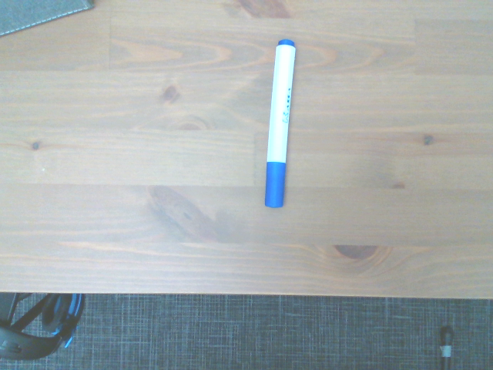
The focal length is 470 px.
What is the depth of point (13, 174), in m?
0.370
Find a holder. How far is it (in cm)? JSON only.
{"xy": [42, 14], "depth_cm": 37.0}
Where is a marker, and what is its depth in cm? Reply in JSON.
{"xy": [277, 124], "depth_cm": 35.9}
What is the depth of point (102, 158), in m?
0.370
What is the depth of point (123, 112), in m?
0.372
